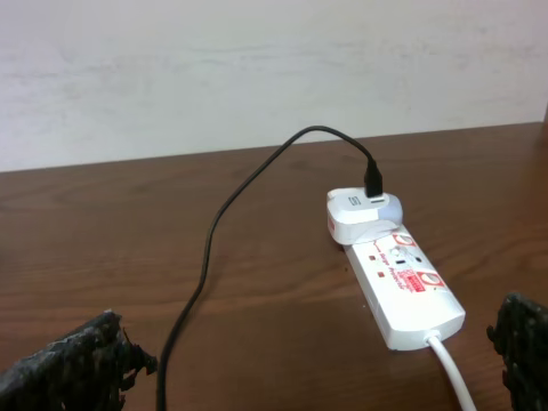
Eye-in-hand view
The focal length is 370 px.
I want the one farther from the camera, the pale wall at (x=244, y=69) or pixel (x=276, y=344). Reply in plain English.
Between the pale wall at (x=244, y=69) and pixel (x=276, y=344), the more distant from the lens is the pale wall at (x=244, y=69).
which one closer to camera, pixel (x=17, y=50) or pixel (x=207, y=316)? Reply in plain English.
Weighing pixel (x=17, y=50) against pixel (x=207, y=316) for camera distance, the nearer is pixel (x=207, y=316).
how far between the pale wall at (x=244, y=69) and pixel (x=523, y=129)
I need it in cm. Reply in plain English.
The pale wall at (x=244, y=69) and pixel (x=523, y=129) sit about 49.7 centimetres from each other.
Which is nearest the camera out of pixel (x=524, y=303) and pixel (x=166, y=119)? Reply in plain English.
Between pixel (x=166, y=119) and pixel (x=524, y=303), the nearer to the camera turns out to be pixel (x=524, y=303).
